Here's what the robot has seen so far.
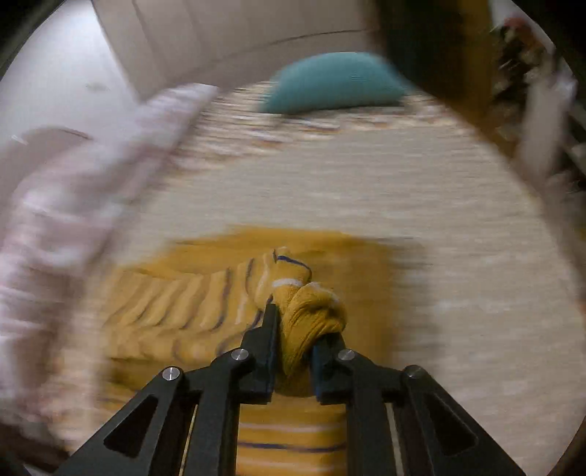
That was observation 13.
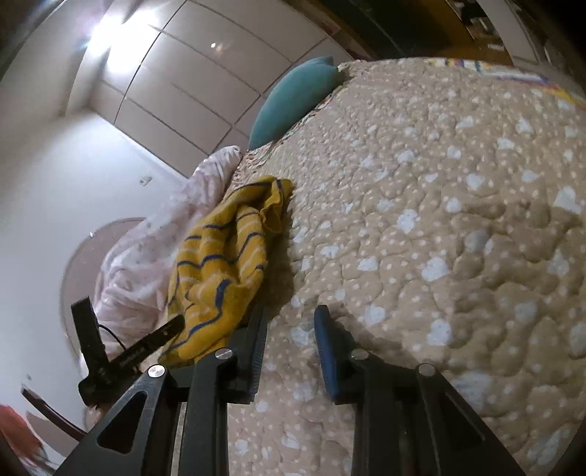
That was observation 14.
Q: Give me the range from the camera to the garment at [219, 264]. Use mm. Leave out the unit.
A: 198
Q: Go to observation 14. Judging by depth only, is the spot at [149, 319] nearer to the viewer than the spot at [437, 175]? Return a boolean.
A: false
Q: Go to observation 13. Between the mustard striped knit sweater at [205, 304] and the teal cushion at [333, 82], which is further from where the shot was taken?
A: teal cushion
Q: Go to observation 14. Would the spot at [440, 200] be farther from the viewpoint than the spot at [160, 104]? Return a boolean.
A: false
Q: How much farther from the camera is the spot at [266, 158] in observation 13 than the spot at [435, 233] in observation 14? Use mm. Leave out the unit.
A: 377
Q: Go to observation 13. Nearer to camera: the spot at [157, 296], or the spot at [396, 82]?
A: spot at [157, 296]
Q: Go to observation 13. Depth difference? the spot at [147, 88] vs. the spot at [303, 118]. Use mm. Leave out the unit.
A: 650
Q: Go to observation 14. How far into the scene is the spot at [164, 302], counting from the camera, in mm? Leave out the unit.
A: 708
